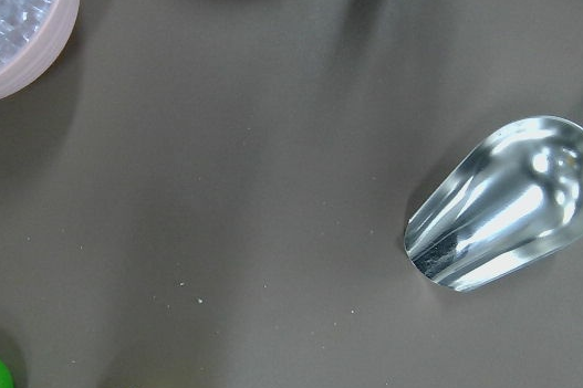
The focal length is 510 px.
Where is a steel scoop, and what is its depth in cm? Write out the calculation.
Location: (529, 191)
Edge pixels: (497, 130), (555, 251)
Apparent size = sqrt((555 - 497)^2 + (251 - 130)^2) = 134 px
Real size: about 9.8 cm
Depth = focal length * real size / apparent size = 510 * 9.8 / 134 = 37.3 cm
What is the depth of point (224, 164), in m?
0.397
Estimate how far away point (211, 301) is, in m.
0.394
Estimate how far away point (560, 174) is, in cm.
37.4
